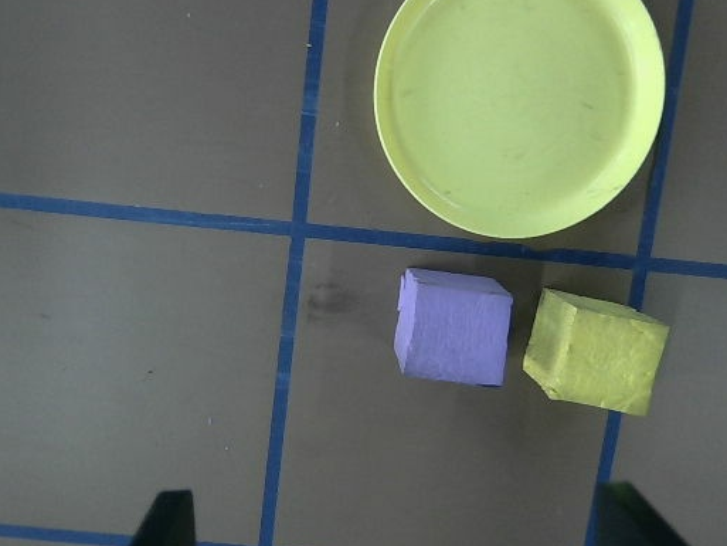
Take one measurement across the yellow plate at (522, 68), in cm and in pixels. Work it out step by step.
True size ≈ 18.3 cm
Edge pixels: (374, 88), (663, 88)
Size in pixels = 663 - 374 = 289 px
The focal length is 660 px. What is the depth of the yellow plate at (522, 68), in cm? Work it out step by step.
Depth = focal length × true size / size in pixels = 660 × 18.3 / 289 = 41.8 cm
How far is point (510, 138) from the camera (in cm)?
43.2
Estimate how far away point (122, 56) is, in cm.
42.2
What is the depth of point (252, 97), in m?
0.427
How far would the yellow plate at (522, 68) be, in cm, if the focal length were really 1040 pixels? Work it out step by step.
Depth = focal length × true size / size in pixels = 1040 × 18.3 / 289 = 65.9 cm
